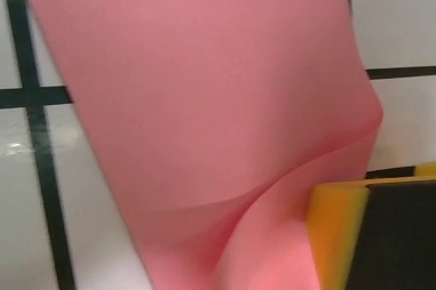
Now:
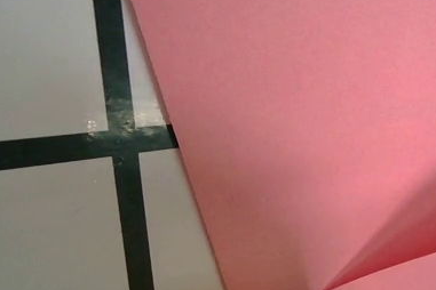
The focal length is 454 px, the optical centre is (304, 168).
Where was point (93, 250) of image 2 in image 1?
[12, 177]
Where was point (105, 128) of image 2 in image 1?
[18, 86]
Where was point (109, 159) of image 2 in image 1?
[21, 109]
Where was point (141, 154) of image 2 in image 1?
[47, 106]
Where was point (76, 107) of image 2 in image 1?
out of view
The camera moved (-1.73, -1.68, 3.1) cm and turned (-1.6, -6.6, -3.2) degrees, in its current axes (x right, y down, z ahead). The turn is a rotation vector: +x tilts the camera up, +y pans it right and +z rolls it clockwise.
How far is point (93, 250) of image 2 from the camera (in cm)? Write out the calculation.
Same point in image 1: (12, 177)
Lens distortion: small
Corrected for the turn = (12, 177) rotated by (1.6, 6.6, 3.2) degrees = (81, 150)
Shift in y = 150 − 250 = -100 px
Pixels from centre = 150 − 168 = -18 px
Depth = (focal length × move down − pixels from centre × move ahead) ÷ shift = (454 × (-1.68) − (-18) × 3.1) ÷ (-100) = (-762.72 − (-55.8)) ÷ (-100) = -706.92 ÷ (-100) = 7.1 cm
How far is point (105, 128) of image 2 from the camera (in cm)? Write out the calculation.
Same point in image 1: (18, 86)
Lens distortion: small
Corrected for the turn = (18, 86) rotated by (1.6, 6.6, 3.2) degrees = (90, 65)
Shift in y = 65 − 128 = -63 px
Pixels from centre = 65 − 168 = -103 px
Depth = (focal length × move down − pixels from centre × move ahead) ÷ shift = (454 × (-1.68) − (-103) × 3.1) ÷ (-63) = (-762.72 − (-319.3)) ÷ (-63) = -443.42 ÷ (-63) = 7.0 cm
